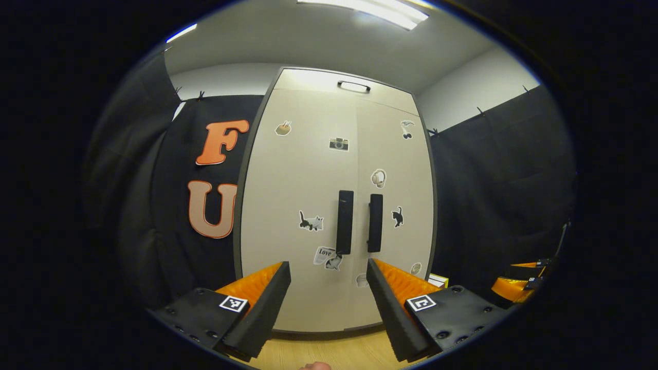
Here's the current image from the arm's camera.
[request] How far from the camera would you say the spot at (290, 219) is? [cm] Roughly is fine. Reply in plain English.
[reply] The scene depth at the spot at (290, 219) is 34cm.
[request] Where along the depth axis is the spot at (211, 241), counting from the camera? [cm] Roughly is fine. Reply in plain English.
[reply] The photo places the spot at (211, 241) at a depth of 67cm.
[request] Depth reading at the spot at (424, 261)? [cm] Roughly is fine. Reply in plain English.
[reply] The range from the camera to the spot at (424, 261) is 38cm.
